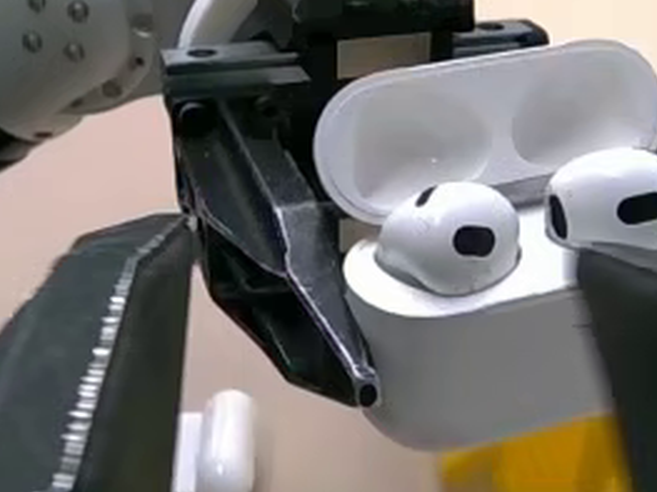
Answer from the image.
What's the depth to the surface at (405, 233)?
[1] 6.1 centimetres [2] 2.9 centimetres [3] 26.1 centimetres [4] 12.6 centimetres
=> [4] 12.6 centimetres
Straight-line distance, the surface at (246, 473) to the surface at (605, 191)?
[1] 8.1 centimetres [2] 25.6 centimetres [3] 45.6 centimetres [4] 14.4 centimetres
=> [2] 25.6 centimetres
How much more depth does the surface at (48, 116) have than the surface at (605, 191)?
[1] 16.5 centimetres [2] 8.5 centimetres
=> [1] 16.5 centimetres
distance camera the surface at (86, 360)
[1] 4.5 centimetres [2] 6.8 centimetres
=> [2] 6.8 centimetres
